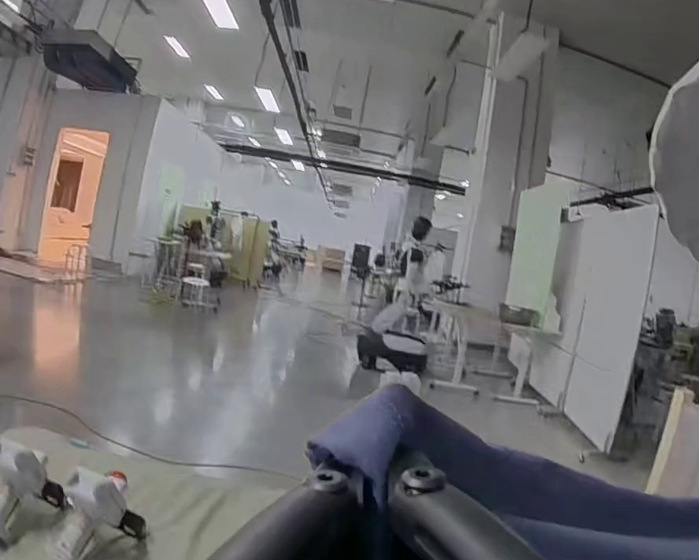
* **point [39, 394] depth from viewpoint (metres):** 2.22
* **depth at point [344, 116] (metres):** 7.82
* **point [316, 328] vs point [353, 198] nearer:** point [316, 328]
* **point [427, 220] vs point [673, 143] farther:** point [427, 220]
* **depth at point [194, 443] (metres):** 2.24
